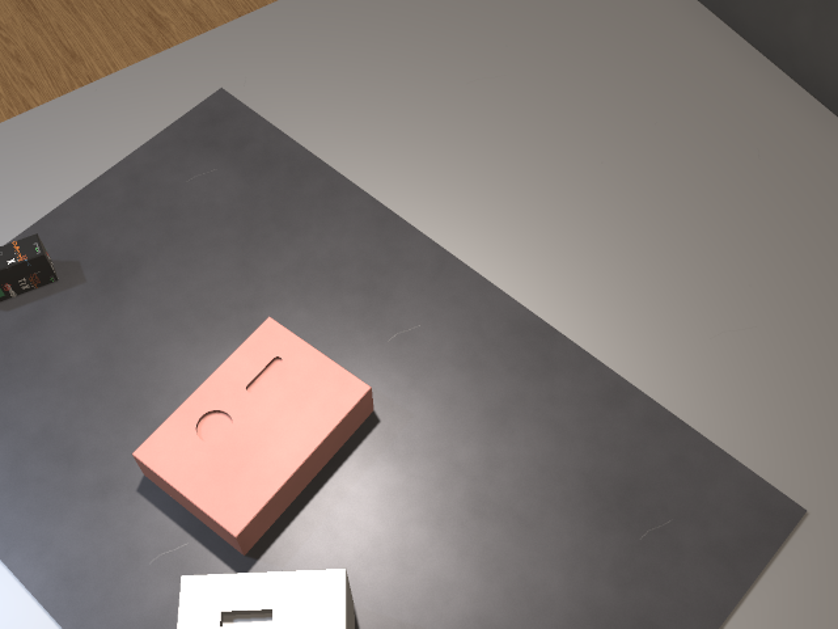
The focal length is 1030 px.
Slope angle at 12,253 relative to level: 0 deg
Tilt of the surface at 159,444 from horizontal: 0 deg
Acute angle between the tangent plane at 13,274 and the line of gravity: 0 deg
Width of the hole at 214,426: 2 cm
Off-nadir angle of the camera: 32 deg
